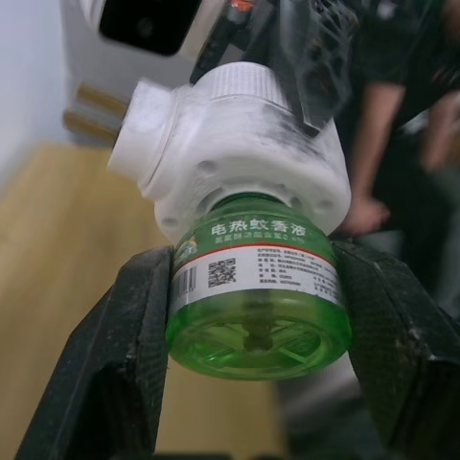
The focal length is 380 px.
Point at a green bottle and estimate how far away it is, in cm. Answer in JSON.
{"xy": [257, 313], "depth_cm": 6.8}
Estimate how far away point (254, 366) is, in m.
0.09
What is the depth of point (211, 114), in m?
0.10
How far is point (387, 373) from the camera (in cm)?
6.5
